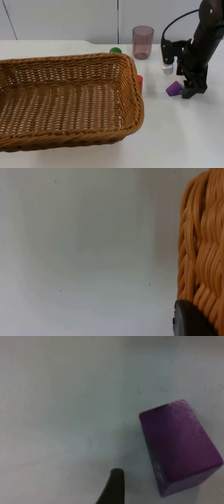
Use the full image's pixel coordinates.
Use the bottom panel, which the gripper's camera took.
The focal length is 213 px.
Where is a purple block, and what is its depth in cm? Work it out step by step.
Pixel: (180, 444)
Endpoints: (149, 455), (208, 436)
Size in the image = sqrt((208 - 149)**2 + (455 - 436)**2) = 62 px
Real size ~ 3.4 cm
Distance from the camera = focal length * real size / size in the image = 213 * 3.4 / 62 = 11.7 cm
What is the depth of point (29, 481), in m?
0.127
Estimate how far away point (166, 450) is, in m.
0.110
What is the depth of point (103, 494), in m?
0.089
